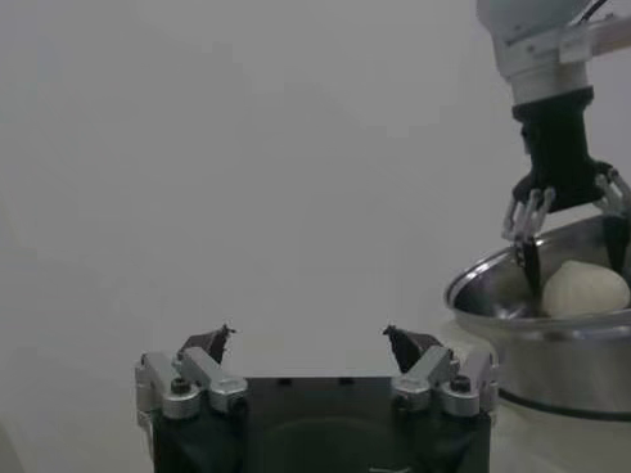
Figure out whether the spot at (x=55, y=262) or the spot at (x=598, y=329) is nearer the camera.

spot at (x=598, y=329)

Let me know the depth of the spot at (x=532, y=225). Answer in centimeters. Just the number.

41.0

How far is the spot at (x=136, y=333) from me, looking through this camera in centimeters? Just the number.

65.3

